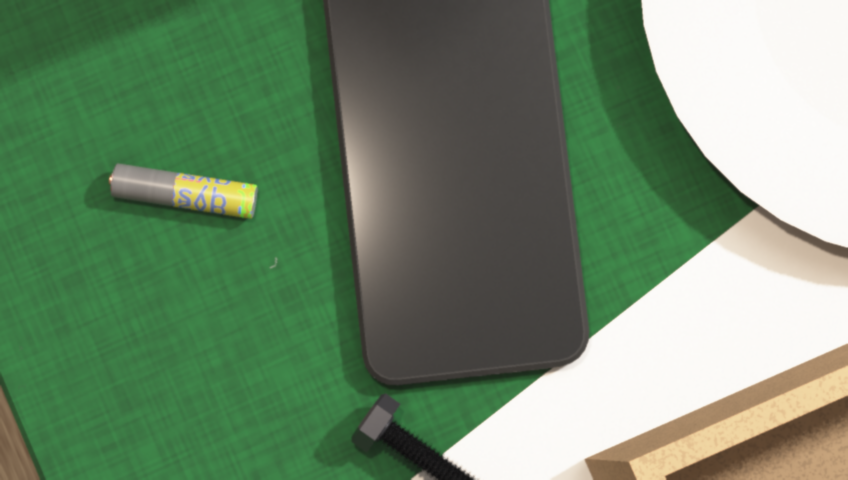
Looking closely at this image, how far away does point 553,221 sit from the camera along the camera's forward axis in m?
0.61

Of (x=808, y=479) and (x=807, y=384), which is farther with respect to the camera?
(x=808, y=479)

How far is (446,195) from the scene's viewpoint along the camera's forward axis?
60.8cm

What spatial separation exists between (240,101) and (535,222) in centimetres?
10.0

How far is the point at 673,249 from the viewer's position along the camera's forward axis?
2.020ft

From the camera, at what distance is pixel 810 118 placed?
2.016 feet

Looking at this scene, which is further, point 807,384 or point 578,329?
point 578,329

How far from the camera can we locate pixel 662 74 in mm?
604

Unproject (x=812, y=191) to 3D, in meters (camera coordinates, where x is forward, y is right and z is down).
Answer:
(0.604, 0.119, -0.015)

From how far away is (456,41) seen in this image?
2.011 ft

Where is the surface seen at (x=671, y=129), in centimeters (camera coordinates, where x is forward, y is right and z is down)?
(62.0, 7.8, -3.5)

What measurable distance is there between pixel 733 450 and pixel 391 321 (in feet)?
0.37

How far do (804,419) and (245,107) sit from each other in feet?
0.65

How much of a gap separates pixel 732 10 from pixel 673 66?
2.9 centimetres

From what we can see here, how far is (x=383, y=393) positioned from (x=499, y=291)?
4.8cm

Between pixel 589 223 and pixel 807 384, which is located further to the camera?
pixel 589 223

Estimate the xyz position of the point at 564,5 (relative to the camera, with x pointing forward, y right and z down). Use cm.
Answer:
(62.3, 4.4, -7.4)

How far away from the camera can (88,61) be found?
619mm

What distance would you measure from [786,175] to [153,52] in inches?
7.88

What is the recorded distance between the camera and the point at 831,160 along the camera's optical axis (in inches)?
23.97

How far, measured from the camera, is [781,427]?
607mm
